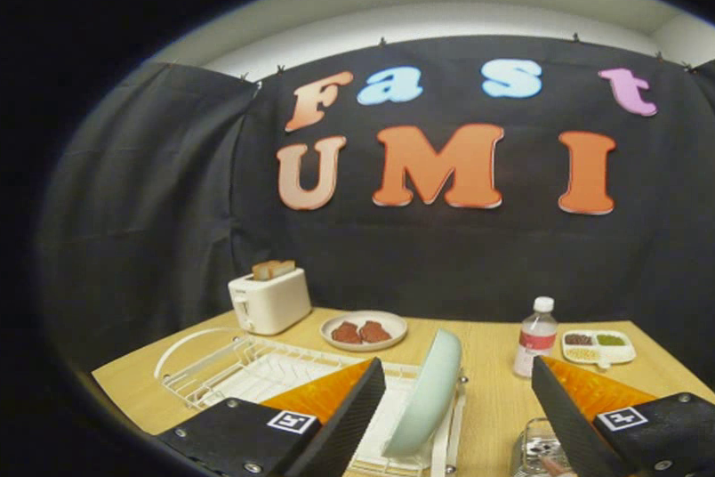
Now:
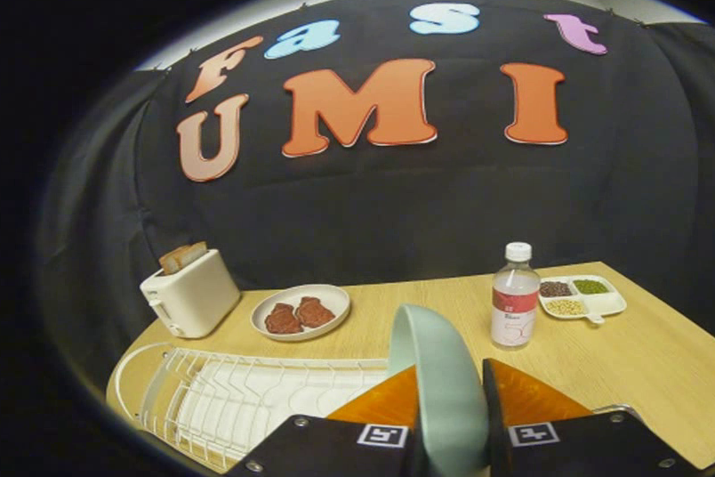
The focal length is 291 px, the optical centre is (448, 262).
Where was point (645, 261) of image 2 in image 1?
[675, 325]
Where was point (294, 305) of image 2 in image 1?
[359, 325]
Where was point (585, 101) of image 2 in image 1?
[632, 168]
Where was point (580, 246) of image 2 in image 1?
[612, 308]
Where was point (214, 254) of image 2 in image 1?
[301, 272]
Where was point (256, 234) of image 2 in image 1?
[337, 261]
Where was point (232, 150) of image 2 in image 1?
[329, 188]
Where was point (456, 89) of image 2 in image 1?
[520, 156]
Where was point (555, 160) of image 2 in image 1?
[600, 229]
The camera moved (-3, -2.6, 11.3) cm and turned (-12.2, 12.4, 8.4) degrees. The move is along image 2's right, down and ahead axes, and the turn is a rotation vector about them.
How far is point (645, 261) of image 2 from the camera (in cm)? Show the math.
In image 1: (675, 325)
Lens distortion: too large to triangulate
Depth ≈ 71.0 cm
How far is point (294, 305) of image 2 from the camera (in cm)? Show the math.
In image 1: (359, 325)
Lens distortion: too large to triangulate
Depth ≈ 51.8 cm
